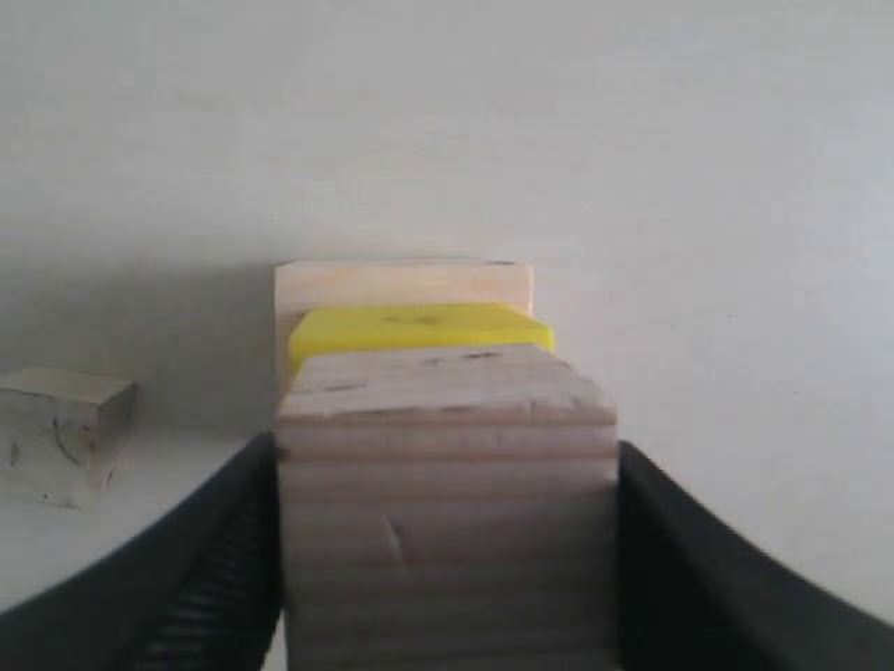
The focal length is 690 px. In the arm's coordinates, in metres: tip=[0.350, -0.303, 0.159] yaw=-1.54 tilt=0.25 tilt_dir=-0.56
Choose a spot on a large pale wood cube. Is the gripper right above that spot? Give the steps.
Large pale wood cube: pixel (63, 420)
Going straight down, the gripper lands at: (453, 487)
Offset right in the picture ≈ -0.117 m
Offset up in the picture ≈ -0.027 m (measured parallel to the ground, though from here the point appears above the landing spot)
Picture right, in the arm's axes = (cos(yaw), sin(yaw)) = (cos(-1.54), sin(-1.54)) = (0.031, -1.000)
Picture up, in the arm's axes = (-sin(yaw), cos(yaw)) = (1.000, 0.031)
Move = offset right × picture right + offset up × picture up = -0.117 × (0.031, -1.000) + (-0.027) × (1.000, 0.031) = (-0.031, 0.116) m
Goal = tip + move = (0.350, -0.303) + (-0.031, 0.116) = (0.319, -0.187) m
Distance to move = √((-0.031)² + 0.116²) = 0.120 m
Lined up (within 0.02 m)? 0.120 ≥ 0.02, so no
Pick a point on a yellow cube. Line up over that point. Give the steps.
Yellow cube: pixel (365, 327)
Going straight down, the gripper lands at: (453, 487)
Offset right in the picture ≈ -0.014 m
Offset up in the picture ≈ 0.019 m
Picture right, in the arm's axes = (cos(yaw), sin(yaw)) = (cos(-1.54), sin(-1.54)) = (0.031, -1.000)
Picture up, in the arm's axes = (-sin(yaw), cos(yaw)) = (1.000, 0.031)
Move = offset right × picture right + offset up × picture up = -0.014 × (0.031, -1.000) + 0.019 × (1.000, 0.031) = (0.019, 0.015) m
Goal = tip + move = (0.350, -0.303) + (0.019, 0.015) = (0.369, -0.288) m
Distance to move = √(0.019² + 0.015²) = 0.024 m
Lined up already (within 0.02 m)? 0.024 ≥ 0.02, so no
